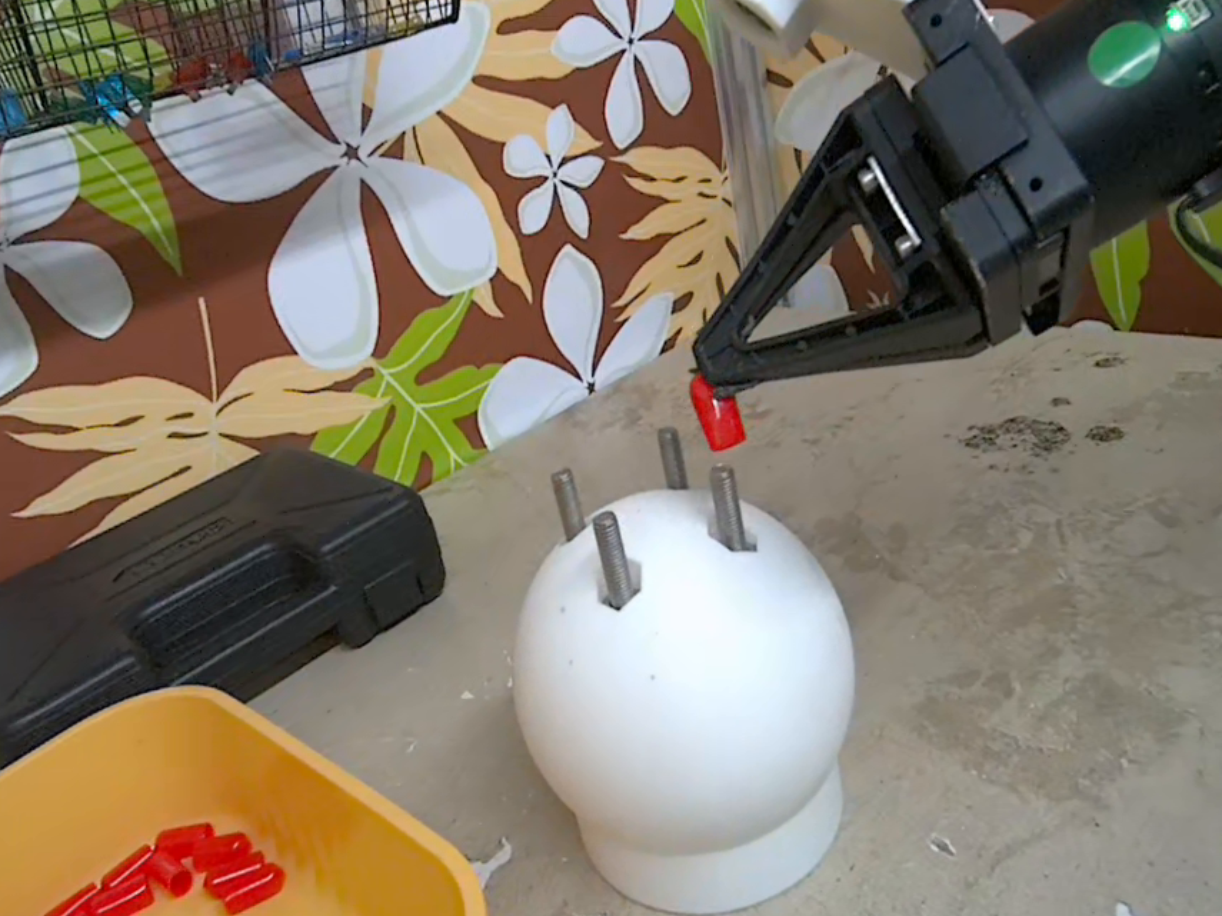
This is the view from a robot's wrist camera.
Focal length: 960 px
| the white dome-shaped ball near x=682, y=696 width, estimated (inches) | 4 |
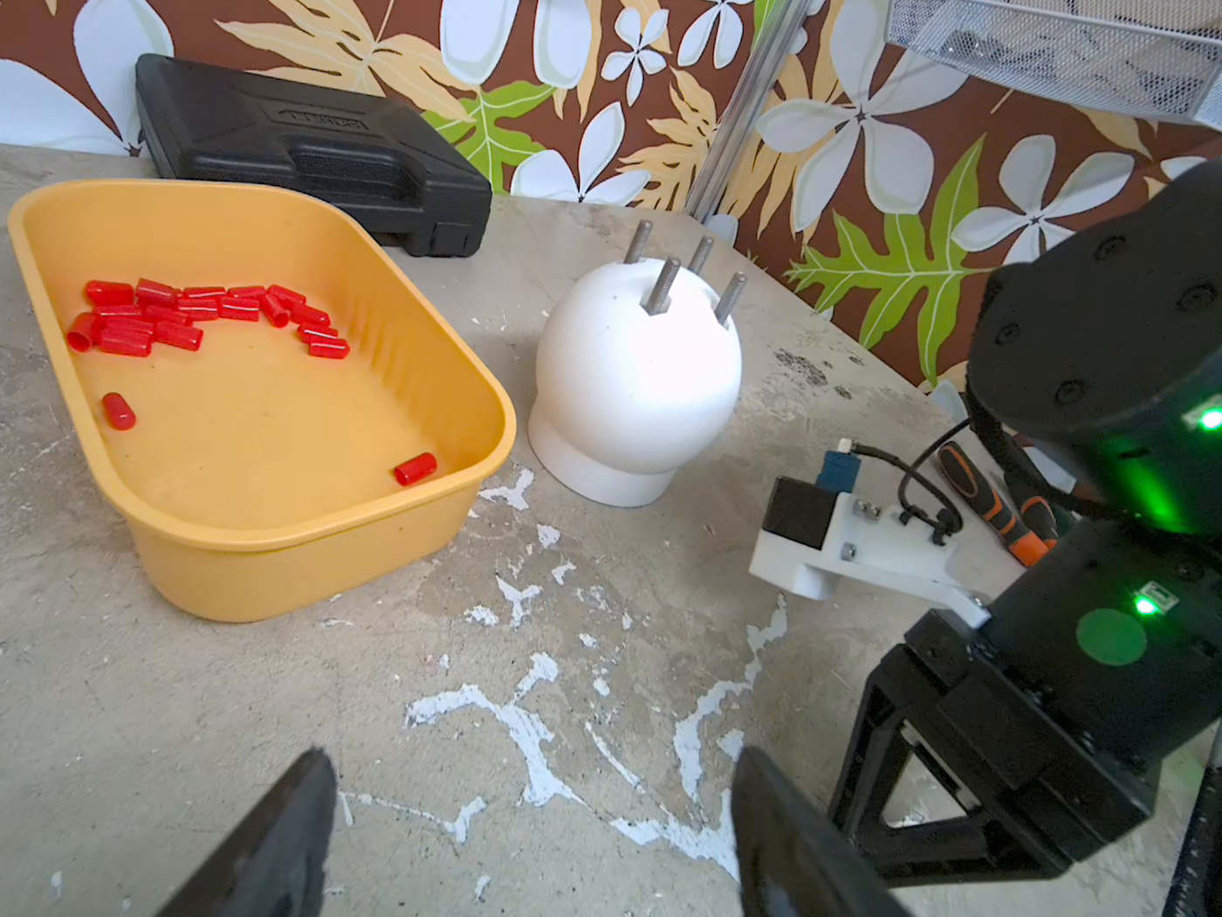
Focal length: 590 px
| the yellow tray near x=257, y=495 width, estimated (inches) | 7 |
